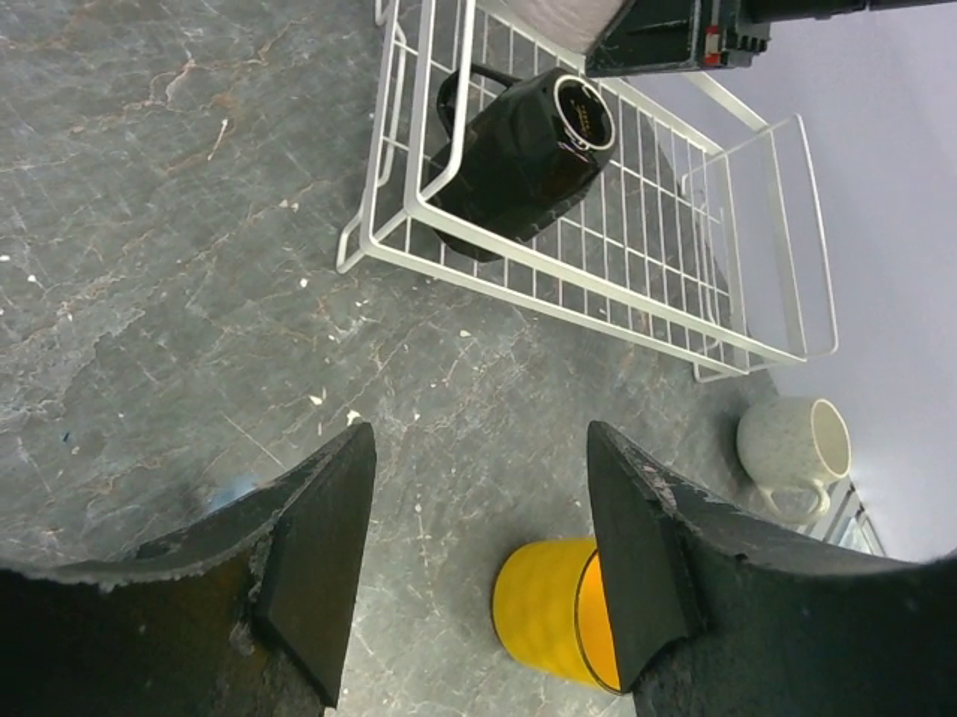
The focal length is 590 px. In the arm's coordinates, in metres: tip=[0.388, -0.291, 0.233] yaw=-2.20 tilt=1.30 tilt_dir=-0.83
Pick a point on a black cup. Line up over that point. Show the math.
Black cup: pixel (540, 142)
Going straight down, the gripper lands at: (253, 509)
Error right in the image ≈ 0.087 m
Error up in the image ≈ 0.183 m
Image right, in the arm's axes = (cos(yaw), sin(yaw)) = (cos(-2.20), sin(-2.20)) = (-0.589, -0.808)
Image up, in the arm's axes = (-sin(yaw), cos(yaw)) = (0.808, -0.589)
Move = error right · image right + error up · image up = 0.087 · (-0.589, -0.808) + 0.183 · (0.808, -0.589) = (0.097, -0.178) m
Goal = tip + move = (0.388, -0.291) + (0.097, -0.178) = (0.485, -0.469) m
Length of the move = √(0.097² + (-0.178)²) = 0.203 m
Lined up to begin with (within 0.02 m)? 0.203 ≥ 0.02, so no
